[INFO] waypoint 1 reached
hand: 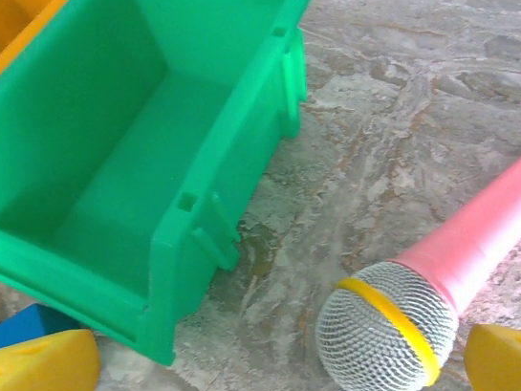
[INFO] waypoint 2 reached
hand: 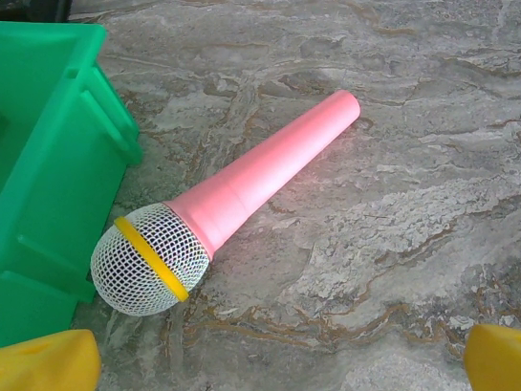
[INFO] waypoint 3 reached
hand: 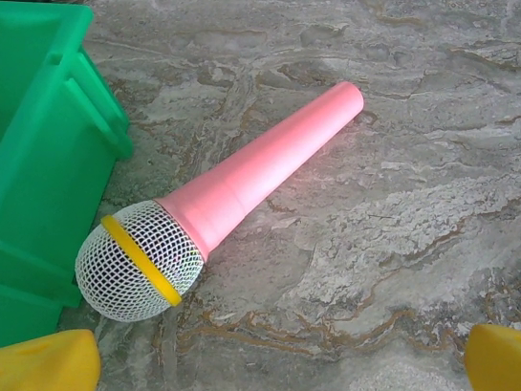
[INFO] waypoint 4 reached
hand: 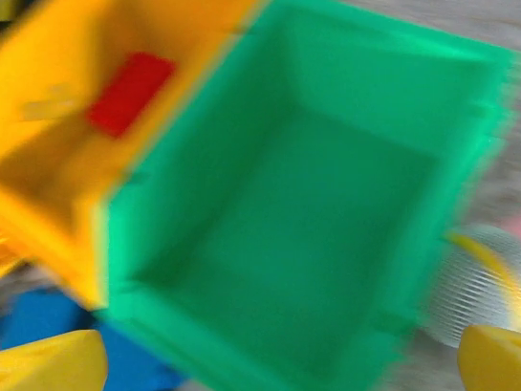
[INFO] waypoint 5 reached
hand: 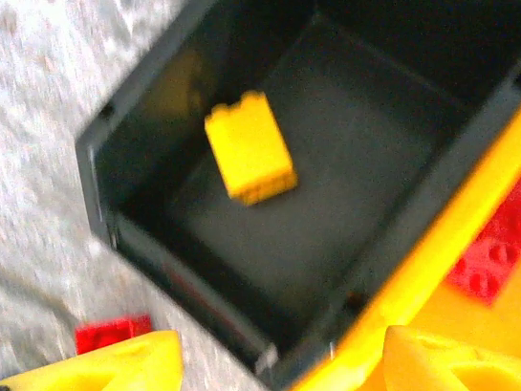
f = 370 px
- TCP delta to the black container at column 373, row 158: 4.9 cm to the right / 1.0 cm up / 11.9 cm forward
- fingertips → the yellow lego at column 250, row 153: 10.1 cm
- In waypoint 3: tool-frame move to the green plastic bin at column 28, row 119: 10.1 cm to the left / 4.0 cm up / 8.0 cm forward
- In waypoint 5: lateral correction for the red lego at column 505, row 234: right
